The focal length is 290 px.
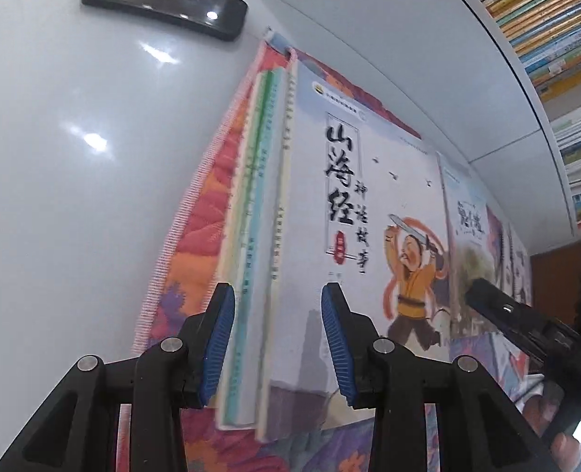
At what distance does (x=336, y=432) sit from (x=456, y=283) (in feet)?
0.66

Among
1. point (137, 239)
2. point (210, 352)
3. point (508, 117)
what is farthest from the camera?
point (508, 117)

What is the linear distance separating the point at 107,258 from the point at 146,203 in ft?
0.12

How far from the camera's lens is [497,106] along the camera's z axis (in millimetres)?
337

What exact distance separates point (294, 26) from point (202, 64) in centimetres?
15.8

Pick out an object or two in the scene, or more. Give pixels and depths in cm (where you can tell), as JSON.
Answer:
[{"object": "flowered cloth", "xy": [194, 242], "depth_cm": 15.1}, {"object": "white tabletop", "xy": [22, 167]}, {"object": "white storybook", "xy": [372, 204], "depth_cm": 19.8}]

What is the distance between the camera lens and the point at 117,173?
0.14m

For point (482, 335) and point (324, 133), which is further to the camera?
point (482, 335)

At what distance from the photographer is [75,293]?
113 mm

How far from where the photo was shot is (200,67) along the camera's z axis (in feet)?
0.61

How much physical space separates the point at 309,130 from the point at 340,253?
8.2cm

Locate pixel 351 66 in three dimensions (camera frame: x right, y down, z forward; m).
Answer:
(0.078, -0.205, 0.303)

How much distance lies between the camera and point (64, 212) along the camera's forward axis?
4.61 inches

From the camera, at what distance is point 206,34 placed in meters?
0.20

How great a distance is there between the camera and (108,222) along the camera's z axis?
13.0 centimetres

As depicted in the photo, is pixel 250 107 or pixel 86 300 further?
pixel 250 107

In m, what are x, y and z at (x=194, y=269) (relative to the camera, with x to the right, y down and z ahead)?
(-0.051, 0.018, 0.148)

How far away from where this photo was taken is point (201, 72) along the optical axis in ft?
0.61
